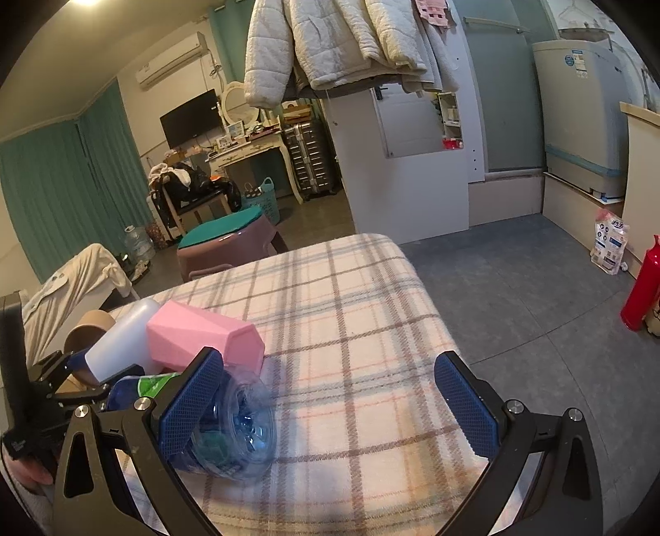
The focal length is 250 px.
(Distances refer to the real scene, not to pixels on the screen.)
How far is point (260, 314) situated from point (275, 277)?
6.2 cm

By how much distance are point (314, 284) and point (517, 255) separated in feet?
3.691

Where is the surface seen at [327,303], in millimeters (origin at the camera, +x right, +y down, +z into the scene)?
(-3, 25, 238)

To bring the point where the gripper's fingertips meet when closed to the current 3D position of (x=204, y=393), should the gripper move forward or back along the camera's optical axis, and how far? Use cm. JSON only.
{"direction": "back", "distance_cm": 4.3}

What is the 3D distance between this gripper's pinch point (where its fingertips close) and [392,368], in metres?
0.060

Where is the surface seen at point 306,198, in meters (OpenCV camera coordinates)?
(-0.215, -0.720, 2.260)

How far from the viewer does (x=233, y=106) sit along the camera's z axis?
1.973m

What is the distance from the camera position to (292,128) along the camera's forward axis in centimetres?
185.9

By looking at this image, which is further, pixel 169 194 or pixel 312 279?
pixel 169 194

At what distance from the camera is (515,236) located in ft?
3.472

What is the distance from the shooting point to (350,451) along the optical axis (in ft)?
0.402

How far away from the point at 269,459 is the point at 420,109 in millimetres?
1400

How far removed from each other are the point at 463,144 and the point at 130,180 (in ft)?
11.784

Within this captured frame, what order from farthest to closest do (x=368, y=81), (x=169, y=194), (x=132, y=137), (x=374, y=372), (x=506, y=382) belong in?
1. (x=132, y=137)
2. (x=169, y=194)
3. (x=368, y=81)
4. (x=506, y=382)
5. (x=374, y=372)

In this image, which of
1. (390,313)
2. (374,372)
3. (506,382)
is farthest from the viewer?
(506,382)

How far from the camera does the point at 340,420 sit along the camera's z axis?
142 millimetres

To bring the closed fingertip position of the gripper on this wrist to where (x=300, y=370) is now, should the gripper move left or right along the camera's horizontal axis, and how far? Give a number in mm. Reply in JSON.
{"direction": "left", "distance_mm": 23}

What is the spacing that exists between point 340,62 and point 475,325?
39.71 inches

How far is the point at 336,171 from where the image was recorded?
219.9 cm

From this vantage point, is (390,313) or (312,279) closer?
(390,313)

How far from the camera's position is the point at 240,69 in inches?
70.36

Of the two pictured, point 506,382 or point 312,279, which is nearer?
point 312,279

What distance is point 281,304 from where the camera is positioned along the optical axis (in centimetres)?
25.6

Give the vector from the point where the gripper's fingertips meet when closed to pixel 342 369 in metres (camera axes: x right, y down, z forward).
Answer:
(0.008, 0.030, 0.045)

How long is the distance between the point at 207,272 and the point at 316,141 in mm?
1713

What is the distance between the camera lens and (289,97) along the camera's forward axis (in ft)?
2.464

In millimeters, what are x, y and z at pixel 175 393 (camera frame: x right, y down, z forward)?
(-53, 40, 69)
